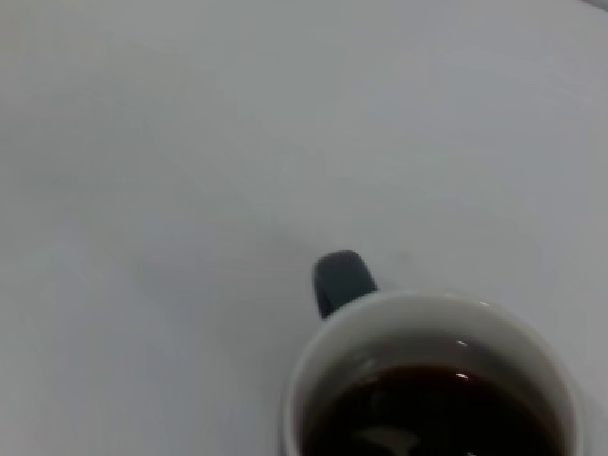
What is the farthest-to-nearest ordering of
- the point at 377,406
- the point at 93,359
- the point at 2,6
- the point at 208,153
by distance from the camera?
the point at 2,6 → the point at 208,153 → the point at 93,359 → the point at 377,406

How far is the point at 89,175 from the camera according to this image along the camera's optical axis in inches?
16.27

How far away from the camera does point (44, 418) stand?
34.3 centimetres

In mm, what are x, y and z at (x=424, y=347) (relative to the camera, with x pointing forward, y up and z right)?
(299, -40, 40)

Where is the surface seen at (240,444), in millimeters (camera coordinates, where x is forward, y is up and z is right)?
(330, -80, -23)

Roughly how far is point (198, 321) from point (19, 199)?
11.2cm

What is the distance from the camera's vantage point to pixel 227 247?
382mm

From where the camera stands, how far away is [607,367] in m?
0.339

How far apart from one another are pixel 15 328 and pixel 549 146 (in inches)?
9.57

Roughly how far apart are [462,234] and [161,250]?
129mm

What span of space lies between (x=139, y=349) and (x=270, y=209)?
84 millimetres

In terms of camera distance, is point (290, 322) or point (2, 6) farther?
point (2, 6)

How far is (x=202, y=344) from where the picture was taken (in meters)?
0.356

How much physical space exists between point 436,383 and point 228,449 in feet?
0.270

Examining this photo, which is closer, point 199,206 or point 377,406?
point 377,406

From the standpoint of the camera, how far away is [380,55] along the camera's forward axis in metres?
0.441

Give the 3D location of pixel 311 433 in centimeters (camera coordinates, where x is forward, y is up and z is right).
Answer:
(28.6, -6.5, 0.2)

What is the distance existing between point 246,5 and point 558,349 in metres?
0.245

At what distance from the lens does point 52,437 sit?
33.8 cm

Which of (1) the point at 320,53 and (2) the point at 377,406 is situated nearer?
(2) the point at 377,406

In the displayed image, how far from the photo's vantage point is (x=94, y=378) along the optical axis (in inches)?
13.82

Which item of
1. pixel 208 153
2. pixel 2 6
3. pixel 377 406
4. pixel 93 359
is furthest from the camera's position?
pixel 2 6

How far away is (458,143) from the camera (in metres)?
0.404
